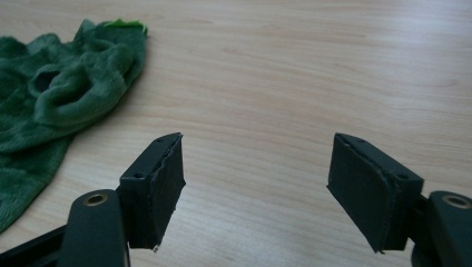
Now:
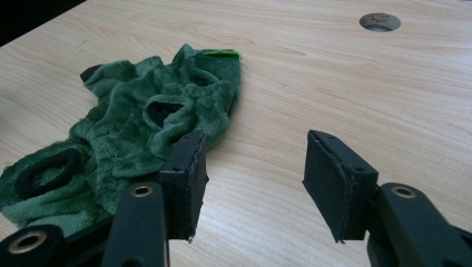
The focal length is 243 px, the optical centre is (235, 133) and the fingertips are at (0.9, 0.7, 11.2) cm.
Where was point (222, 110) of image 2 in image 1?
[114, 68]
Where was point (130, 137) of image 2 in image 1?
[13, 111]
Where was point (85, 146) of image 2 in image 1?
out of view
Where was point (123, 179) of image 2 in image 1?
[3, 155]
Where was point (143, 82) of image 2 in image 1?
[32, 58]
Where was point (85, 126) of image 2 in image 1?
out of view
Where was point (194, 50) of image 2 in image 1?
[94, 24]
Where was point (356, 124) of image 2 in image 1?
[258, 74]
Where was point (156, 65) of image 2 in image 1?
[51, 41]
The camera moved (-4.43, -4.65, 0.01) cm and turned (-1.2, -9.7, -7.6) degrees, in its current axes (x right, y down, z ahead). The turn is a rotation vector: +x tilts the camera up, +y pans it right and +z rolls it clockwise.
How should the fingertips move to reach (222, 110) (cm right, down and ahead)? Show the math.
Same point in image 1: (114, 68)
Lens distortion: small
With the camera's turn undone = (114, 68) rotated by (1.2, 9.7, 7.6) degrees = (170, 55)
Shift in y = 55 − 110 = -55 px
Pixels from centre = 55 − 133 = -78 px
Depth = (focal length × move down − pixels from centre × move ahead) / shift = (243 × (-4.65) − (-78) × 0.01) / (-55) = (-1129.95 − (-0.78)) / (-55) = -1129.17 / (-55) = 20.5 cm
Right of the camera = (x − centre x) × depth / focal length = (222 − 235) × 20.5 / 243 = -1.1 cm
Down from the camera = (y − centre y) × depth / focal length = (110 − 133) × 20.5 / 243 = -1.9 cm
Offset = (right, down, depth) − fingertips = (-1.1, -1.9, 20.5) − (0.9, 0.7, 11.2) = (-2.0, -2.6, 9.3) cm
Is that point where the fingertips would close? no
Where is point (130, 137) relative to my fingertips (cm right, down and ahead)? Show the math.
Same point in image 1: (13, 111)
Lens distortion: small
With the camera's turn undone = (13, 111) rotated by (1.2, 9.7, 7.6) degrees = (83, 86)
Shift in y = 86 − 137 = -51 px
Pixels from centre = 86 − 133 = -47 px
Depth = (focal length × move down − pixels from centre × move ahead) / shift = (243 × (-4.65) − (-47) × 0.01) / (-51) = (-1129.95 − (-0.47)) / (-51) = -1129.48 / (-51) = 22.1 cm
Right of the camera = (x − centre x) × depth / focal length = (130 − 235) × 22.1 / 243 = -9.5 cm
Down from the camera = (y − centre y) × depth / focal length = (137 − 133) × 22.1 / 243 = 0.4 cm
Offset = (right, down, depth) − fingertips = (-9.5, 0.4, 22.1) − (0.9, 0.7, 11.2) = (-10.4, -0.3, 10.9) cm
Is that point where the fingertips would close? no
